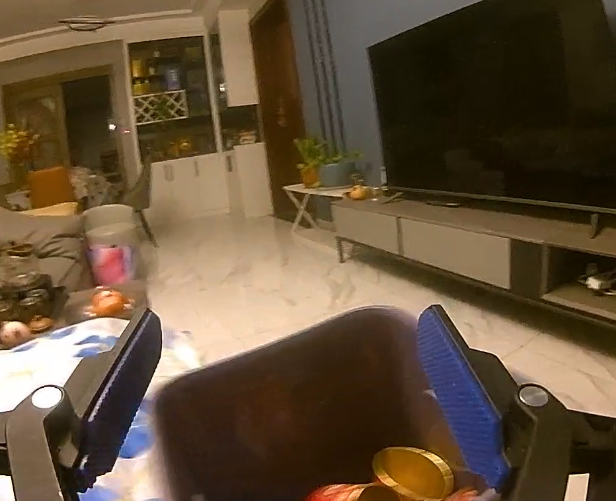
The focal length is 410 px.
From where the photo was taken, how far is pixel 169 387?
310 millimetres

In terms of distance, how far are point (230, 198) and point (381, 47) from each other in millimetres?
3312

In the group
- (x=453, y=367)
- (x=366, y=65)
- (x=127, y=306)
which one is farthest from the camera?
(x=366, y=65)

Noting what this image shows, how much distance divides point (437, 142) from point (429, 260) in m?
0.581

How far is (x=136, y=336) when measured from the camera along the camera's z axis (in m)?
0.098

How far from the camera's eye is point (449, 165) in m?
1.839

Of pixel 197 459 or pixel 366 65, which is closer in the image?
pixel 197 459

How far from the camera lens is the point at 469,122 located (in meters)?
1.640

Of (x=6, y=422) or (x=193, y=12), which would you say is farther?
(x=193, y=12)

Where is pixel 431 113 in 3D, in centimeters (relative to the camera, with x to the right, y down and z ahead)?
(60.8, -65.1, 184.3)

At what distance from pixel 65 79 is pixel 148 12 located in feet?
4.470

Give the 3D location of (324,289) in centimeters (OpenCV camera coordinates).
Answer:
(8.6, 20.7, 216.8)

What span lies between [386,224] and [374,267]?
0.443m

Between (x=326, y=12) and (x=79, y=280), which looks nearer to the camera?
(x=79, y=280)

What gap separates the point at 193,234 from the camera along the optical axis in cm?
404.2

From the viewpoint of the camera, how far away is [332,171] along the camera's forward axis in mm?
2679

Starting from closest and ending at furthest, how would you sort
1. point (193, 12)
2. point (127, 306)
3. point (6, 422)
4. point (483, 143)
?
point (6, 422), point (127, 306), point (483, 143), point (193, 12)

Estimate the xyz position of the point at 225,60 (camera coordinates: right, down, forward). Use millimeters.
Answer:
(-938, -2170, 4280)

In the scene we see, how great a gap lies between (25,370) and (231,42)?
183.37 inches

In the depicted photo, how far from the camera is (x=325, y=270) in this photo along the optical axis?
96.85 inches

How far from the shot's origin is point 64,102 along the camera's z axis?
4280 millimetres

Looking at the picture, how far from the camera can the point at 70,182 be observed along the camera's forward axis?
280.3 centimetres

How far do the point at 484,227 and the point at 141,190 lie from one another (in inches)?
122.49
